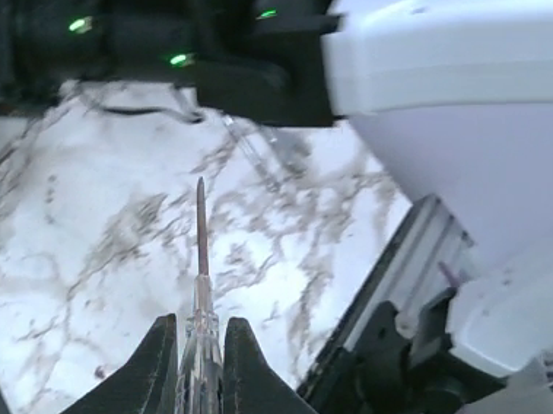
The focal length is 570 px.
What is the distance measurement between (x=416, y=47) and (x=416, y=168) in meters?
0.49

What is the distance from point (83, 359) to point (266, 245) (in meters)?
0.22

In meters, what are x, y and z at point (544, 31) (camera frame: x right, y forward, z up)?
(0.117, 0.267, 0.076)

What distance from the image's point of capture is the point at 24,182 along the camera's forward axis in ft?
1.38

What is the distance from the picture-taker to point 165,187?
0.51 meters

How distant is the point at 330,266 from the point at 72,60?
35.3cm

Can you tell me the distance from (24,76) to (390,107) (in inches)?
8.38

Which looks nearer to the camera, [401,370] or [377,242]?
[401,370]

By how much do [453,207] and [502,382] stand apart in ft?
1.20

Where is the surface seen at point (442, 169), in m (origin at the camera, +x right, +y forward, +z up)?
(0.208, 0.745, 0.045)

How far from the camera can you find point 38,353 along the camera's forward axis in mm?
375

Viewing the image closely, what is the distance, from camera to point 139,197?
1.589 feet

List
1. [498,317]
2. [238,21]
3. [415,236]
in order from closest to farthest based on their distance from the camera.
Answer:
[238,21], [498,317], [415,236]

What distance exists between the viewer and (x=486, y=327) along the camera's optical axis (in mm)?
410

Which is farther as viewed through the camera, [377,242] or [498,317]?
[377,242]

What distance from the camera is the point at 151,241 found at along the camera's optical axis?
473 mm

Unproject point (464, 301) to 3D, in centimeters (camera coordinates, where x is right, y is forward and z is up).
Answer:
(14.2, 44.2, -7.2)

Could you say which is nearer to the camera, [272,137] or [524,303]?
[524,303]

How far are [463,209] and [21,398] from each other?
1.937 ft

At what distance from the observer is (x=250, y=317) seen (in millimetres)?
507

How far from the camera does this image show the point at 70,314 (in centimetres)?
40.1

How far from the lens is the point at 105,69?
0.34 meters

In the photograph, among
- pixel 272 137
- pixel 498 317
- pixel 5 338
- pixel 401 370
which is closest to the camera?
pixel 5 338
